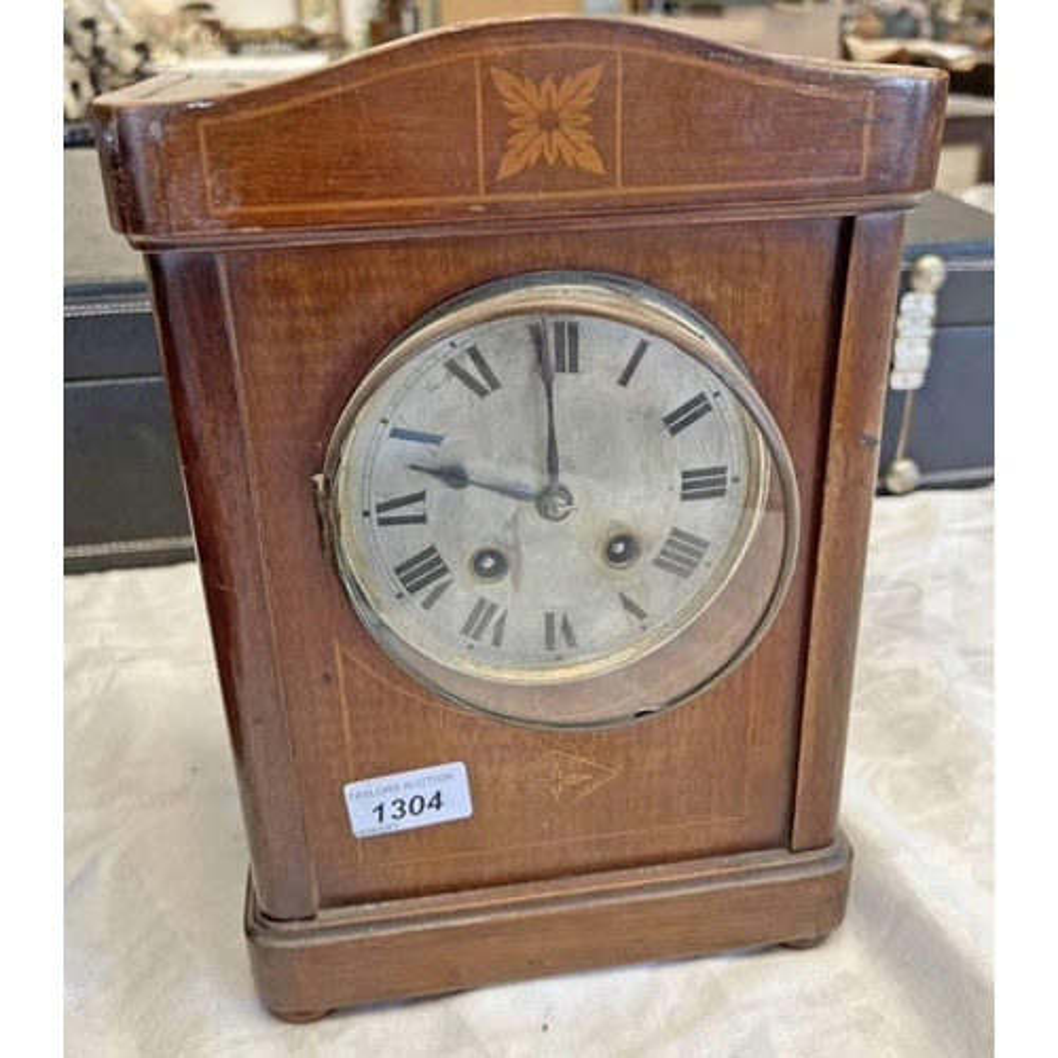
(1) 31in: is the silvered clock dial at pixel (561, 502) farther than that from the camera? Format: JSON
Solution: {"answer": false}
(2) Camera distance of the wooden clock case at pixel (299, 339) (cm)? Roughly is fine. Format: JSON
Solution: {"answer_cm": 53}
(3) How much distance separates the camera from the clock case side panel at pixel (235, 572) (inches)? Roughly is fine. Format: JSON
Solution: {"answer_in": 22}
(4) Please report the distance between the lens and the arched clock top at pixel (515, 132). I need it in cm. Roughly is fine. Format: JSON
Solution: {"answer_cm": 51}
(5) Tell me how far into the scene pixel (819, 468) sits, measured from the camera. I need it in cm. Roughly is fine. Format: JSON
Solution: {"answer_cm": 57}
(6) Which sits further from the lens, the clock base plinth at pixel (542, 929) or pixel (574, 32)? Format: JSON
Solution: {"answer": "clock base plinth at pixel (542, 929)"}
